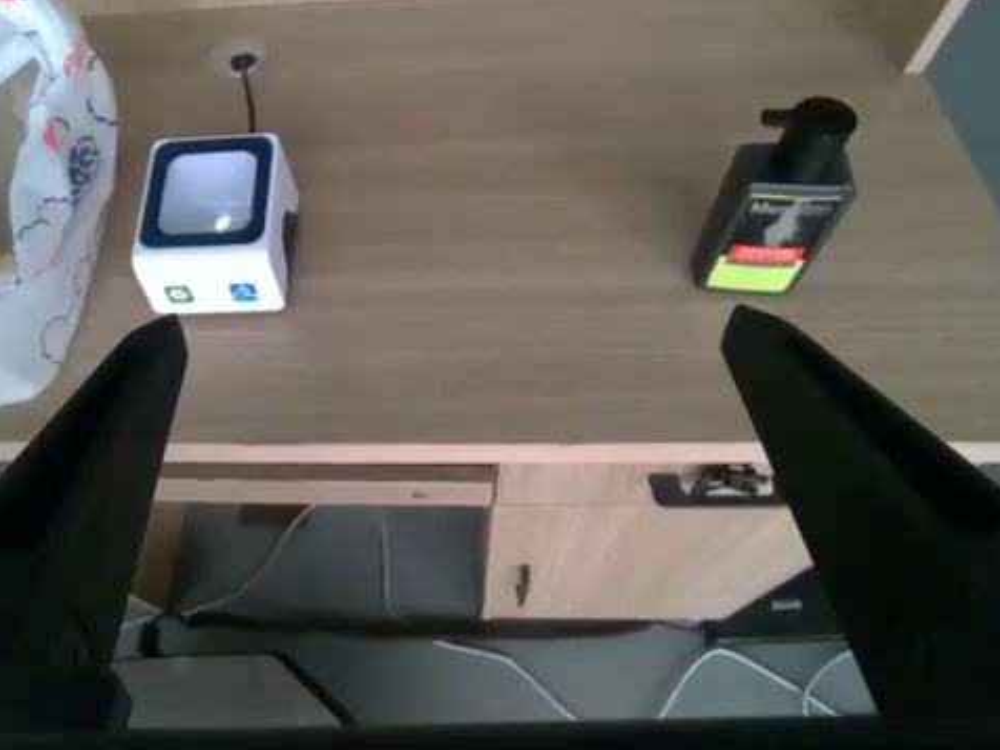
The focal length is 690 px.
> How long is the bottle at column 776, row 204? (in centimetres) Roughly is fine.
That's around 13 centimeters.
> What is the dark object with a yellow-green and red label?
A pump bottle
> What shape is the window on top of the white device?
A rounded square
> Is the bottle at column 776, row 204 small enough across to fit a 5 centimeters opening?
No.
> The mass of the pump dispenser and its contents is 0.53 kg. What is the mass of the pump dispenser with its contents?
Its mass with contents is 0.53 kg.
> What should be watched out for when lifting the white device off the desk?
Its attached cable
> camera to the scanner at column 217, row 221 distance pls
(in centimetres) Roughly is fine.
Roughly 45 centimeters.
